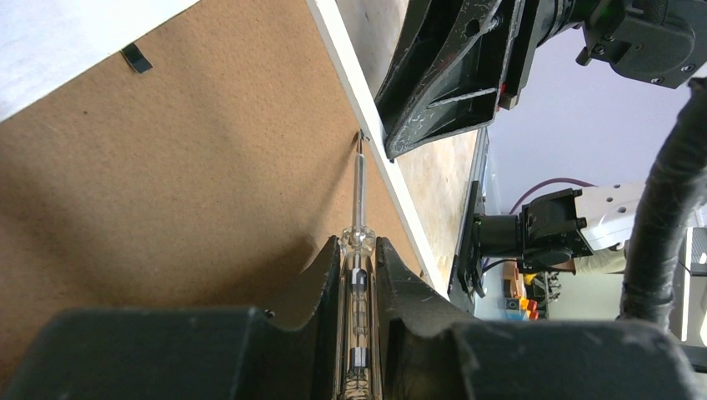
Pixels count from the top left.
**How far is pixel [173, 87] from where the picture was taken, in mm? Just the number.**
106

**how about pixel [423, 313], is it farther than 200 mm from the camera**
No.

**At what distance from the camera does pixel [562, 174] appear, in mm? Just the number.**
776

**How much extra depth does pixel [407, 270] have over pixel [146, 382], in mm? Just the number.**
80

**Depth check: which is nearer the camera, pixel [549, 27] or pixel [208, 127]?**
pixel [208, 127]

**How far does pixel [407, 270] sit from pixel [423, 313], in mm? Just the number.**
32

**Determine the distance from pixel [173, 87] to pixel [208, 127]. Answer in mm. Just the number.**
15

